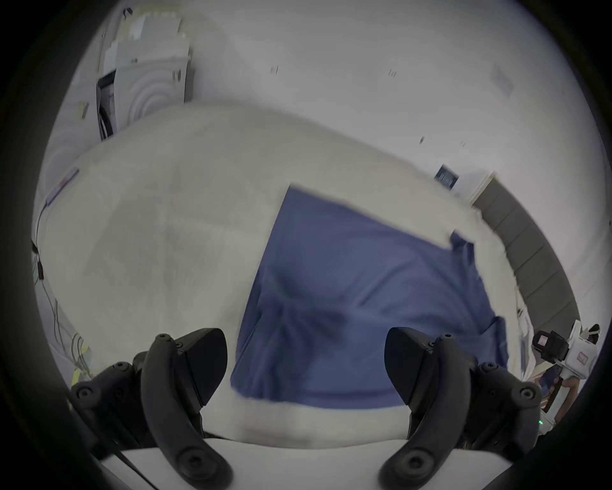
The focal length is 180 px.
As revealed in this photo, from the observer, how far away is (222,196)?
29.6 cm

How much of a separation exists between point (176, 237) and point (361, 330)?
0.295 metres

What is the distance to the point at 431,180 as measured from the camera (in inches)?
34.42

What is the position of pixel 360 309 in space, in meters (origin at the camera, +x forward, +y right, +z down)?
(0.240, 0.077, 0.091)

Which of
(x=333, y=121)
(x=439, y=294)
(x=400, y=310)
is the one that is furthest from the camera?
(x=333, y=121)

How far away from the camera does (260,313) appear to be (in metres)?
0.198

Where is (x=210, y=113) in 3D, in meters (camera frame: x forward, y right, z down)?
(0.598, -0.433, -0.596)

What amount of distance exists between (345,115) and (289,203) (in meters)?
0.907

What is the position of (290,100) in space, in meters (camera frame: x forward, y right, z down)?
(0.857, -0.099, -0.871)

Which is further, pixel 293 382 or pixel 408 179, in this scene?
pixel 408 179

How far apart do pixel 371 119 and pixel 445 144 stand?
51.8 cm

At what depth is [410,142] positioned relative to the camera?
882mm

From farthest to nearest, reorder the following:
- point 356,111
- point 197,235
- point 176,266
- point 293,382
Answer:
point 356,111, point 197,235, point 176,266, point 293,382

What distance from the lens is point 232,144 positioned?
431 mm

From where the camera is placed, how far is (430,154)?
0.892 meters

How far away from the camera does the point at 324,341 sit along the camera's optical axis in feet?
0.651

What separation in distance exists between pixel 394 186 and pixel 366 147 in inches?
15.58

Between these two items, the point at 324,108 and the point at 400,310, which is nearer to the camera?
the point at 400,310

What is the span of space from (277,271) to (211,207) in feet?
0.526

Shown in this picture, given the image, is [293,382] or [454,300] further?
[454,300]

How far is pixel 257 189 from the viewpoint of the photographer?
334mm

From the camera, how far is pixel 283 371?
0.537 feet

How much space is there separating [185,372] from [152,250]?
0.751 feet
